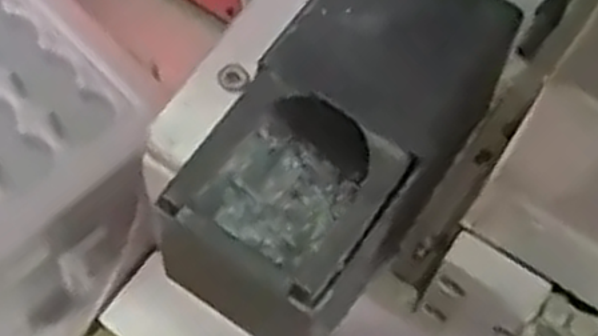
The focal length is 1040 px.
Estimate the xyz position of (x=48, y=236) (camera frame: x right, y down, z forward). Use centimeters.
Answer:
(-11.0, 3.0, 44.9)

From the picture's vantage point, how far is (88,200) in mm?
457

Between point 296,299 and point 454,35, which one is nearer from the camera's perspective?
point 296,299

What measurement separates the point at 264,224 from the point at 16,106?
0.663ft

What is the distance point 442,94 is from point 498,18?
28 mm

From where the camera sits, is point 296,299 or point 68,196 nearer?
point 296,299

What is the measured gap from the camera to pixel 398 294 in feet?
1.109

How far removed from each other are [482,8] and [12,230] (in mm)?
241

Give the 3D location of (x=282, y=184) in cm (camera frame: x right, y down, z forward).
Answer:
(-0.5, 0.5, 33.7)

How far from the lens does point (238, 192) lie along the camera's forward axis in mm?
330

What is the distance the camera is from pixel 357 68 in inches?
11.68

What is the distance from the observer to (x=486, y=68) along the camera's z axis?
30.6cm

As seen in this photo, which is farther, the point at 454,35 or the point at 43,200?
the point at 43,200

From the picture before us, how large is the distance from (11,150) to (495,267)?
27.6 cm

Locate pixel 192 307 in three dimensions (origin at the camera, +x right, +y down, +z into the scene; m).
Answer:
(-0.044, 0.057, 0.427)

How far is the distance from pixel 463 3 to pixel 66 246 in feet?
0.793

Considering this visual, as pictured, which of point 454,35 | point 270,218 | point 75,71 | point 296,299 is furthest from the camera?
point 75,71

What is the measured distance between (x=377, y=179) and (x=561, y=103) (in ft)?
0.171

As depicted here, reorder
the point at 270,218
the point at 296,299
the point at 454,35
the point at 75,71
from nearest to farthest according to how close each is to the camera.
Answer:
the point at 296,299 < the point at 454,35 < the point at 270,218 < the point at 75,71

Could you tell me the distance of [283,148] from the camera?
0.338m

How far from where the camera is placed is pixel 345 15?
30.2 centimetres

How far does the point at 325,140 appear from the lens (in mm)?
348

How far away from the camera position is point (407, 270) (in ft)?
1.103
